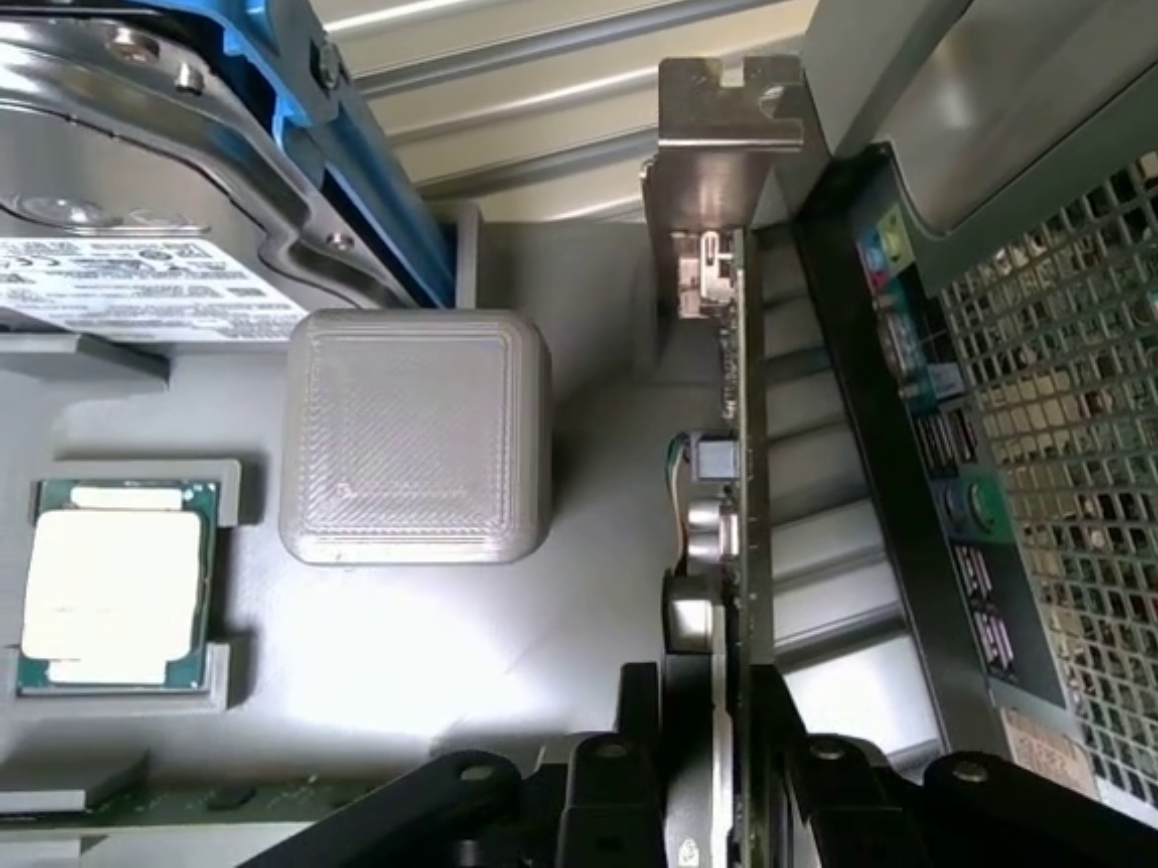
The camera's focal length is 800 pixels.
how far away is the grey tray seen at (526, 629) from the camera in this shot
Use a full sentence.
From where the picture was taken, the grey tray seen at (526, 629) is about 21.6 cm away.
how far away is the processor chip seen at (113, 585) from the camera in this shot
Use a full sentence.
From where the picture was taken, the processor chip seen at (113, 585) is about 20.0 cm away.
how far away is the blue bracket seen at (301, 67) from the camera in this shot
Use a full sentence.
From where the picture was taken, the blue bracket seen at (301, 67) is about 9.5 cm away.
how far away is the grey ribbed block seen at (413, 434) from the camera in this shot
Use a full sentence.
From where the picture was taken, the grey ribbed block seen at (413, 434) is about 8.0 cm away.
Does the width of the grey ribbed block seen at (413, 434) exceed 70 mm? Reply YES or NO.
NO
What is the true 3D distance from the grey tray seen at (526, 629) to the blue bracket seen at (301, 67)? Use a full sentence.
The blue bracket seen at (301, 67) lies at a distance from the grey tray seen at (526, 629) of about 16.0 cm.
